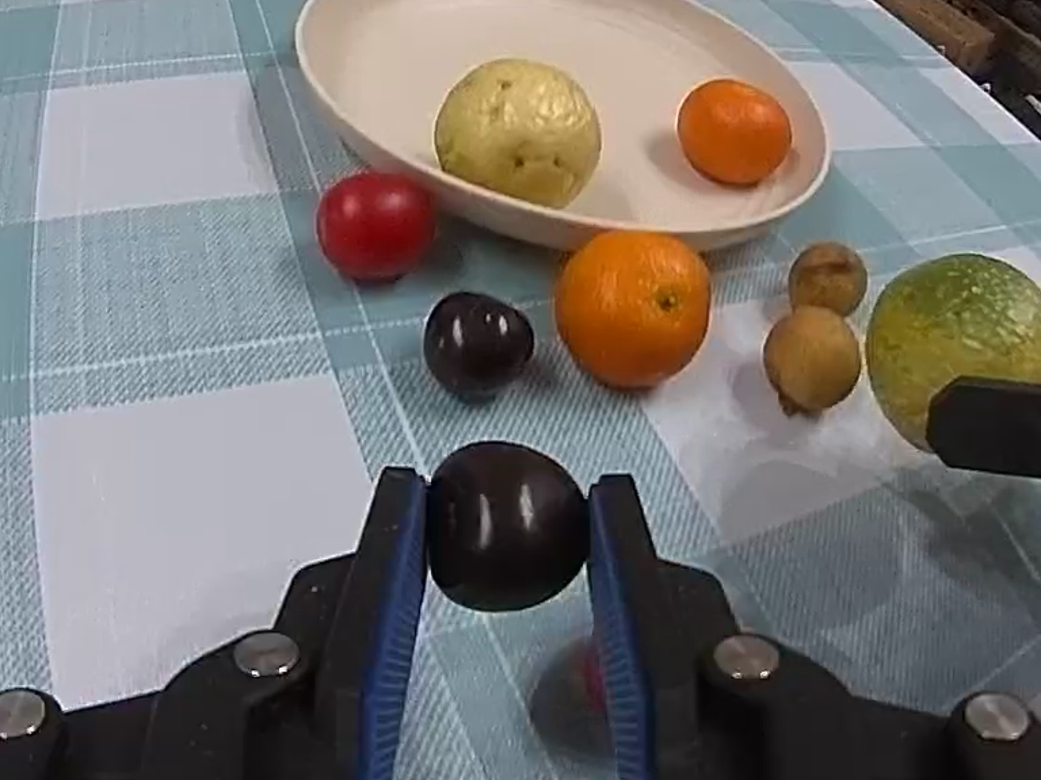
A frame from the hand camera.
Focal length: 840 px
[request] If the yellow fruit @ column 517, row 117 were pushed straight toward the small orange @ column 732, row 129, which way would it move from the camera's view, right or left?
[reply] Right
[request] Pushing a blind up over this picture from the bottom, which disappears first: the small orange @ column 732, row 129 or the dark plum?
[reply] The dark plum
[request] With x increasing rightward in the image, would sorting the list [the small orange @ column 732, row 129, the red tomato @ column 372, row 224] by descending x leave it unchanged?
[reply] Yes
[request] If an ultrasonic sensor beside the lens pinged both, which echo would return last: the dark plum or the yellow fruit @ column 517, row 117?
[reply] The yellow fruit
